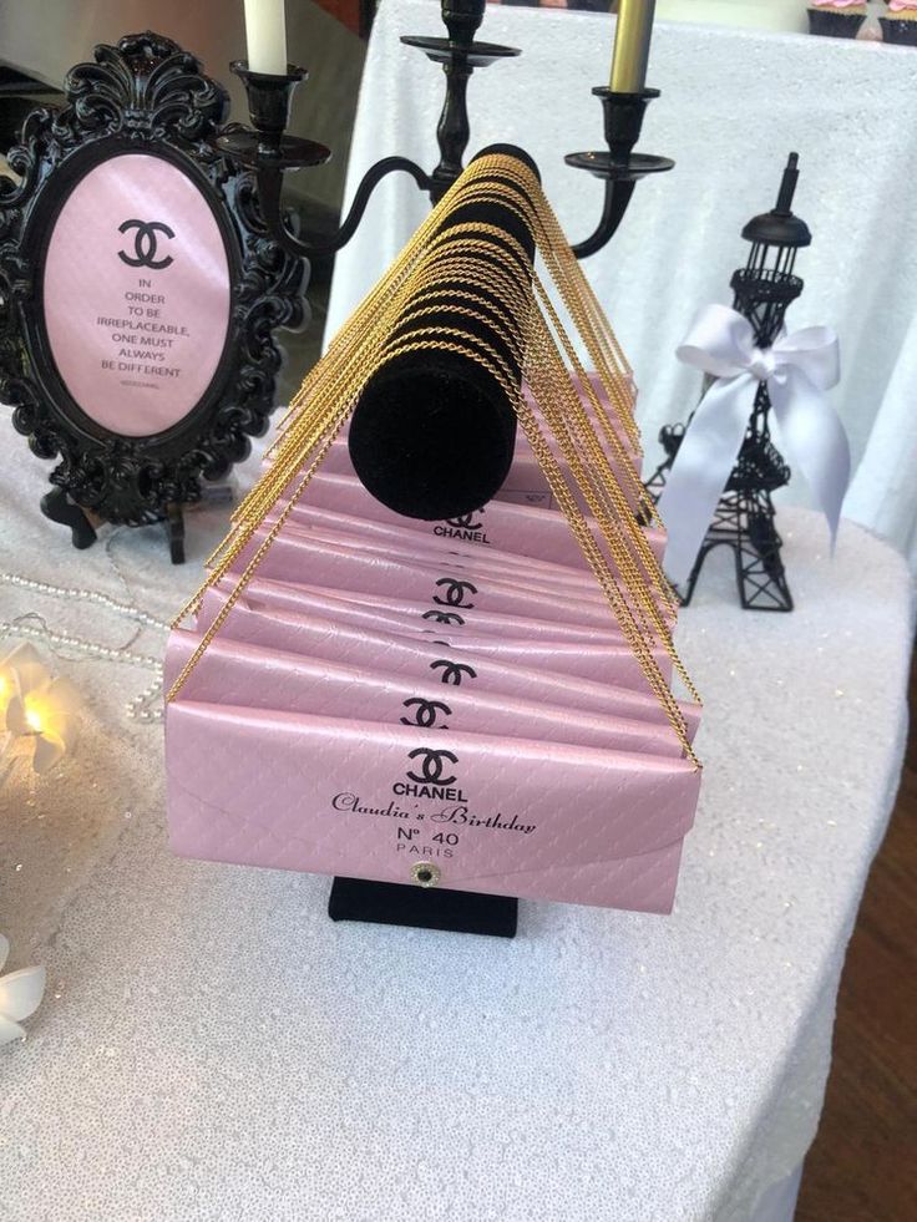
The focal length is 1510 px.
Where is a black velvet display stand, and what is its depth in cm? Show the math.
Position in the image: (440, 475)
Edges: (409, 923), (484, 151)
Size in pixels = √((484 - 409)² + (923 - 151)²) = 776 px
Physical size ≈ 27.1 cm
Depth = focal length × physical size / size in pixels = 1510 × 27.1 / 776 = 52.7 cm
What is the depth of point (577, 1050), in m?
0.607
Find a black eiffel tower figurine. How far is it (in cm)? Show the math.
Position in the image: (759, 449)
Edges: (744, 606), (793, 153)
Size in pixels = √((793 - 744)² + (606 - 153)²) = 456 px
Physical size ≈ 26.6 cm
Depth = focal length × physical size / size in pixels = 1510 × 26.6 / 456 = 88.1 cm
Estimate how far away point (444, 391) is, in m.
0.513
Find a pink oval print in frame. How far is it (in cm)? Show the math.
Position in the image: (136, 295)
Edges: (136, 153), (138, 435)
Size in pixels = √((138 - 136)² + (435 - 153)²) = 282 px
Physical size ≈ 15.0 cm
Depth = focal length × physical size / size in pixels = 1510 × 15.0 / 282 = 80.3 cm
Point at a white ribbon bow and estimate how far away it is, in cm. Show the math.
Position in the image: (731, 417)
Edges: (674, 582), (806, 328)
Size in pixels = √((806 - 674)² + (582 - 328)²) = 286 px
Physical size ≈ 16.1 cm
Depth = focal length × physical size / size in pixels = 1510 × 16.1 / 286 = 85.0 cm
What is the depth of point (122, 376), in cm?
81.9
